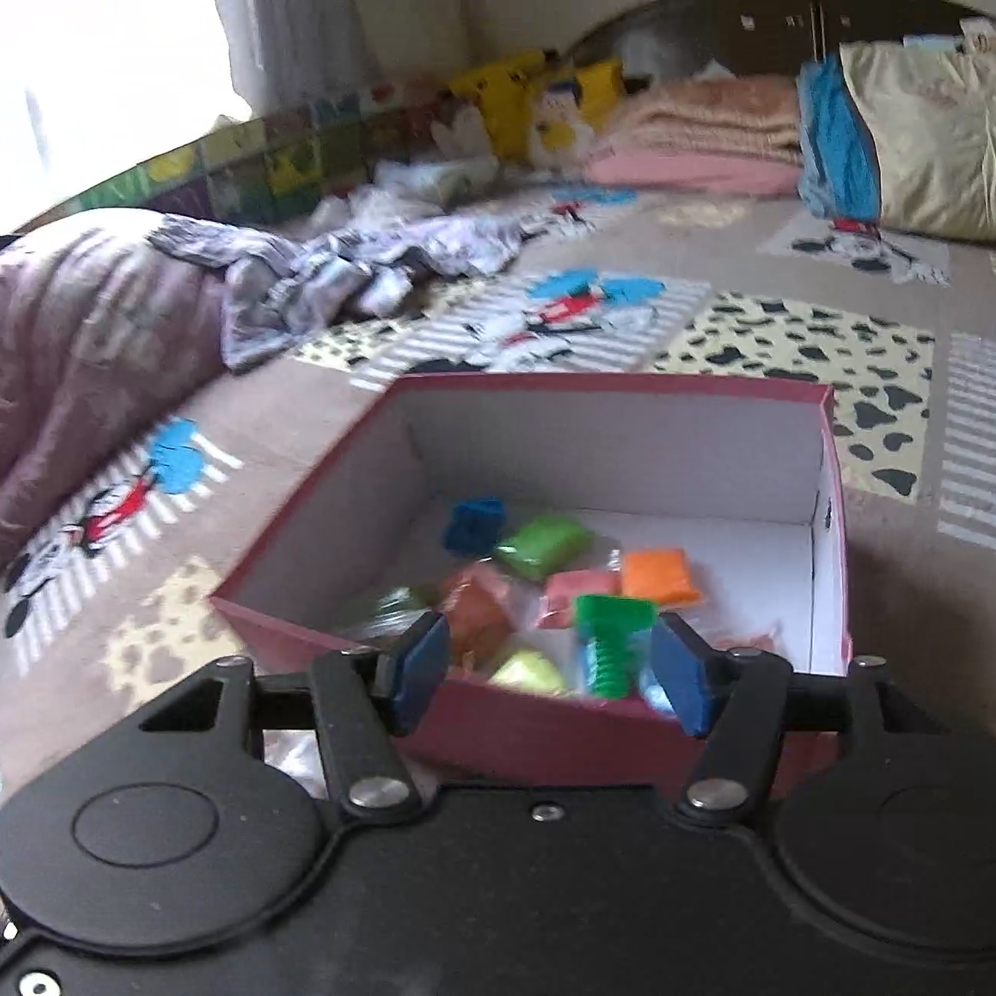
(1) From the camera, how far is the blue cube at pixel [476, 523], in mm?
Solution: Close to 358 millimeters.
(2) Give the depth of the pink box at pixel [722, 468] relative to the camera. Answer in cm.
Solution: Approximately 32.8 centimeters.
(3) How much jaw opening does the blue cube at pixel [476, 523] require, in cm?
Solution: Something like 3.3 centimeters.
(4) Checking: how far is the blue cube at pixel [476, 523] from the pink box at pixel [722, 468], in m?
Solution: Estimated: 0.156 meters.
